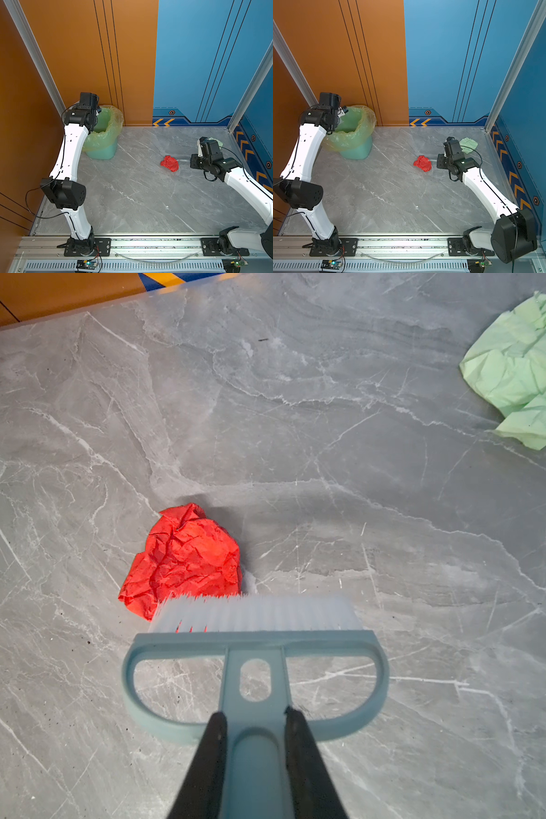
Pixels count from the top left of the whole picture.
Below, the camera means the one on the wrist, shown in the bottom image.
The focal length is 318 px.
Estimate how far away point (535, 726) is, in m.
0.212
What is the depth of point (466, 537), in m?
0.249
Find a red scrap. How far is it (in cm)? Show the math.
Pixel: (188, 557)
Edge pixels: (129, 573), (235, 541)
Span in the image = √((235 - 129)² + (573 - 541)²) = 111 px
Real span ≈ 9.4 cm
Distance = focal length · real span / span in the image = 318 · 9.4 / 111 = 26.9 cm
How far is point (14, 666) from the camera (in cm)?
30.5
